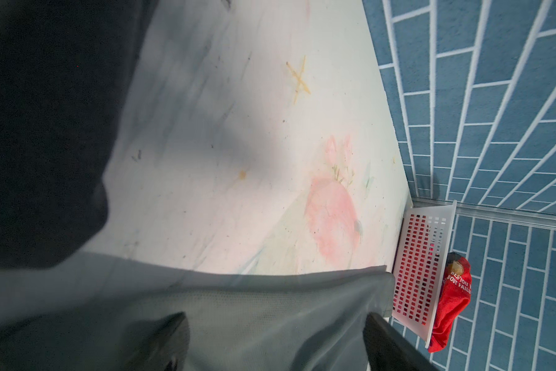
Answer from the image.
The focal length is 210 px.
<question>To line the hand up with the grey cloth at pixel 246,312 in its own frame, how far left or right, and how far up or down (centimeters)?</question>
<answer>1.7cm to the left; 3.4cm down</answer>
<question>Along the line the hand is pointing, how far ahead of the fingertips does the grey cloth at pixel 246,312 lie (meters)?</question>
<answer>Approx. 0.030m</answer>
